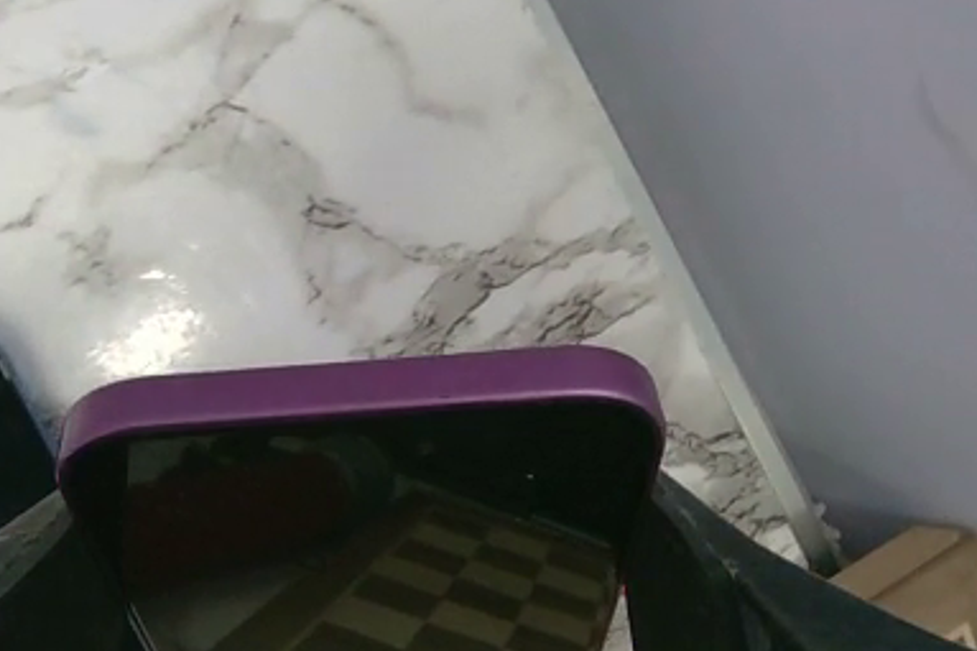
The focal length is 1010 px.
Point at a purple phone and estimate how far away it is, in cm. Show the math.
Location: (366, 552)
Edge pixels: (130, 601), (616, 566)
Size in the image = sqrt((616 - 130)^2 + (601 - 566)^2) = 487 px
Actual size ≈ 6.5 cm
Depth = focal length * actual size / size in the image = 1010 * 6.5 / 487 = 13.5 cm
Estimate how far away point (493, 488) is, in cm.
12.0
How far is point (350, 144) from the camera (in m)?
0.271
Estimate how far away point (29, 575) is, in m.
0.107
